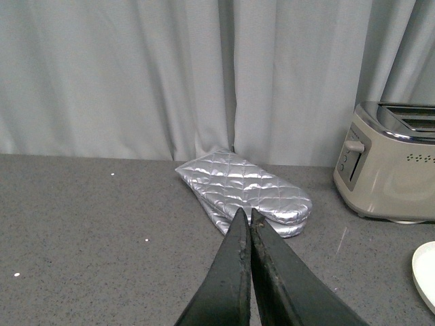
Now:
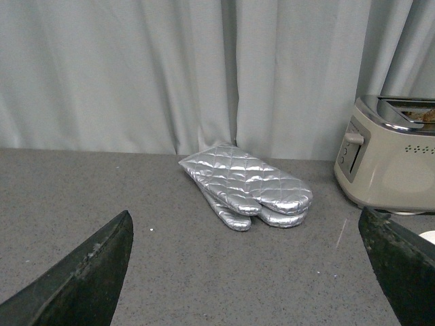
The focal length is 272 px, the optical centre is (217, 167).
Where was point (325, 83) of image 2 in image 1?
[324, 88]
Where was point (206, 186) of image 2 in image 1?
[203, 194]
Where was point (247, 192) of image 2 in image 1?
[244, 201]
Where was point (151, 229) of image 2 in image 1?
[147, 240]
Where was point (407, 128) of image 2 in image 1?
[408, 137]
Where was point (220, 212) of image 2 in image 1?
[217, 222]
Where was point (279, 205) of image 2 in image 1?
[277, 215]
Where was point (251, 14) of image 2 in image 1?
[249, 19]
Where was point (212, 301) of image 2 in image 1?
hidden
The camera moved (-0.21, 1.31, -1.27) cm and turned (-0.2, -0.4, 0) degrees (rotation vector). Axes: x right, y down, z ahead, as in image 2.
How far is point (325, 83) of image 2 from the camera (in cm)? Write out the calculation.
Match in image 1: (324, 88)
Lens distortion: small
With the camera's turn undone = (324, 88) rotated by (0.2, 0.4, 0) degrees = (326, 87)
Disparity in y = 87 - 83 = 4 px, too small to triangulate
Estimated depth ≈ 57.5 cm
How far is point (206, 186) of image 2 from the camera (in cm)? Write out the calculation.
Match in image 1: (203, 194)
Lens distortion: small
With the camera's turn undone = (203, 194) rotated by (0.2, 0.4, 0) degrees = (205, 193)
Disparity in y = 193 - 186 = 7 px, too small to triangulate
Estimated depth ≈ 53.0 cm
